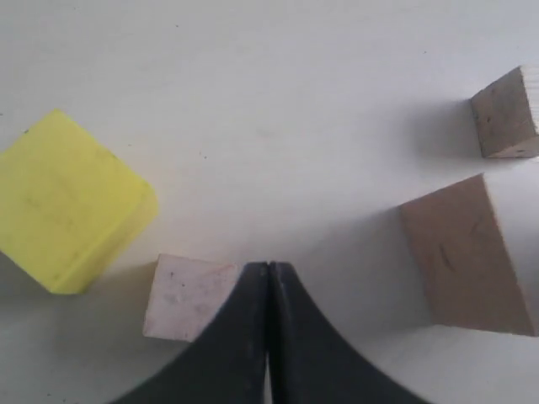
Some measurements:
If a vertical line through the gripper splits the frame and I delete the piece lacking the small cube at (472, 231), is it the left or right piece that gets deleted? left
Which of the image's two halves, left or right, should you print if you want the yellow cube at (76, 205) in the print? left
To widen the gap between the wood cube at (191, 289) and the small cube at (472, 231) by moving only the small cube at (472, 231), should it be shoved left or right in the image? right
Reading the picture upward from its lower edge, which comes last, the yellow cube at (76, 205) or the wood cube at (191, 289)? the yellow cube
Would a small pan to the right move the yellow cube at (76, 205) closer to the edge of the picture? yes
